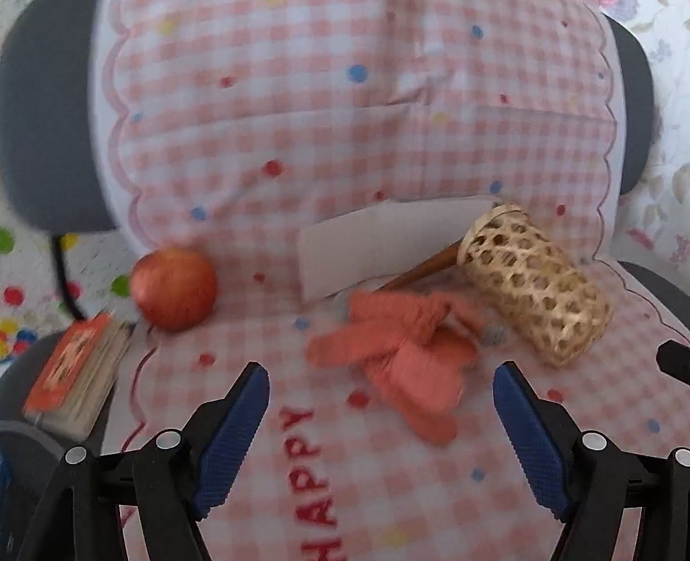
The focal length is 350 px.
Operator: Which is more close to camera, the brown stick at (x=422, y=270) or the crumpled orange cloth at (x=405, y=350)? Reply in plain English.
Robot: That would be the crumpled orange cloth.
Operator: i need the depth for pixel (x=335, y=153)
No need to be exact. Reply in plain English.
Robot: About 0.27 metres.
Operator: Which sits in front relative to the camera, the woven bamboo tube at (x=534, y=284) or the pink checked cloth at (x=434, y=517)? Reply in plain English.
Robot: The pink checked cloth is nearer.
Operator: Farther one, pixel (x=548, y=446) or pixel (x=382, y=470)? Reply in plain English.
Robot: The farther one is pixel (x=382, y=470).
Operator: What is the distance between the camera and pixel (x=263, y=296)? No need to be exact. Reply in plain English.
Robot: Roughly 0.33 metres.
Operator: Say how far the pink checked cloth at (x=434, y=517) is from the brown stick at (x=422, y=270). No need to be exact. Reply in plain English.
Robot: roughly 0.22 metres
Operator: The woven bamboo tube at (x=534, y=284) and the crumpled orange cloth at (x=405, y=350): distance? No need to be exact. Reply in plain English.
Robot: That's roughly 0.12 metres.
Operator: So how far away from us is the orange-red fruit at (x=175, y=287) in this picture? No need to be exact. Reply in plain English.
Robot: That's 0.27 metres.
